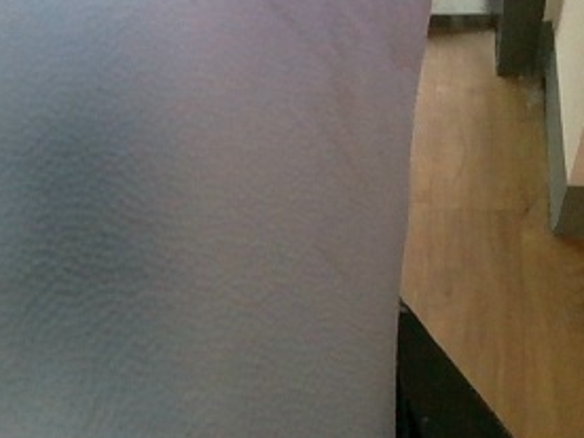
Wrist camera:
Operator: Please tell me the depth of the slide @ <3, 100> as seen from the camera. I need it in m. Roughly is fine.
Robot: Approx. 0.06 m
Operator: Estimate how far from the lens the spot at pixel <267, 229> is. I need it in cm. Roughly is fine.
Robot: Approx. 7 cm
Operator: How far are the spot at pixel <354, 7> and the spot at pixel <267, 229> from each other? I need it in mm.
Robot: Approx. 19 mm
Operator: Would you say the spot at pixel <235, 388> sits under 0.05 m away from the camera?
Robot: No
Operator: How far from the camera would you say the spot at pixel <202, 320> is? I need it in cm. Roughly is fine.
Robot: Approx. 6 cm
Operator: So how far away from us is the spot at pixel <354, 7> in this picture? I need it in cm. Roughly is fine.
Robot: Approx. 7 cm
